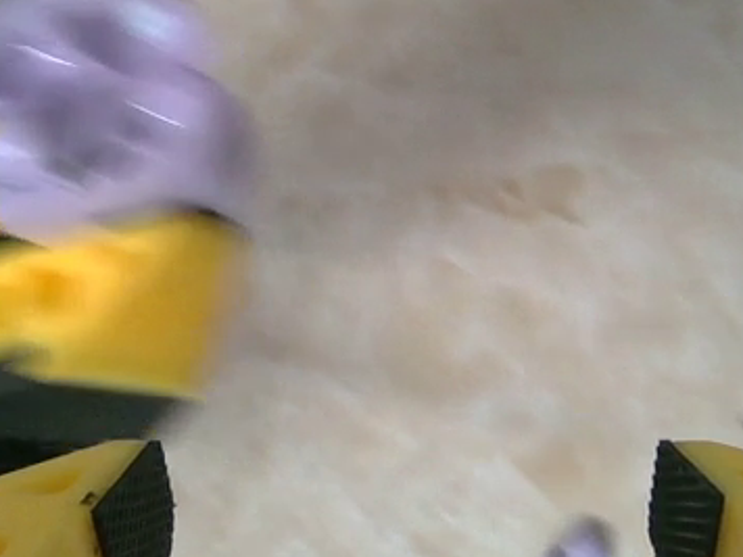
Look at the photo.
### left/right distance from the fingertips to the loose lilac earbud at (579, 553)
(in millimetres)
65 to the right

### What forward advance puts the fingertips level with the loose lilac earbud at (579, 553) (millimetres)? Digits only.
146

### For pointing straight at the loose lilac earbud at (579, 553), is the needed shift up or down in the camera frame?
down

